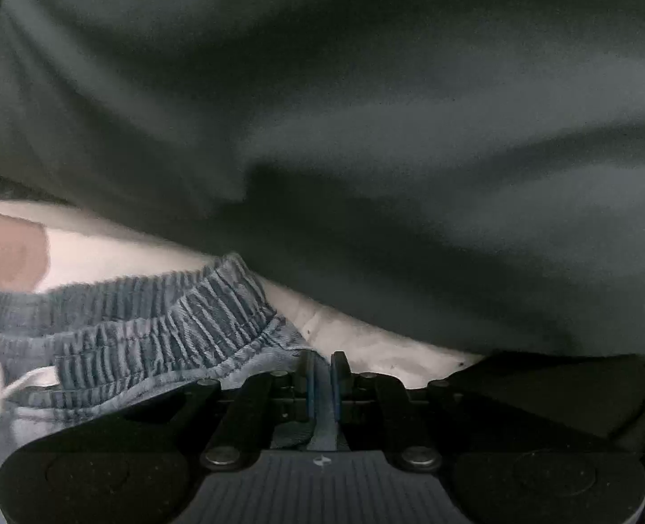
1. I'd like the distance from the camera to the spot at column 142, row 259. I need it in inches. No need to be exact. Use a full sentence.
The estimated depth of the spot at column 142, row 259 from the camera is 8 inches.
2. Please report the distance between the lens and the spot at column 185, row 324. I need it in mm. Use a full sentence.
From the viewpoint of this photo, the spot at column 185, row 324 is 146 millimetres away.
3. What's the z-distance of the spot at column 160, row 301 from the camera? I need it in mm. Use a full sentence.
The estimated depth of the spot at column 160, row 301 from the camera is 160 millimetres.
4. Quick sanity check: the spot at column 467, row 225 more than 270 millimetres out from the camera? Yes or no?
No
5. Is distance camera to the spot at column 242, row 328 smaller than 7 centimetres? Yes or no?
No
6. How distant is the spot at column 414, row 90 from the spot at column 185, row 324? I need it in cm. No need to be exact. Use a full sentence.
Between the spot at column 185, row 324 and the spot at column 414, row 90, the distance is 14 centimetres.
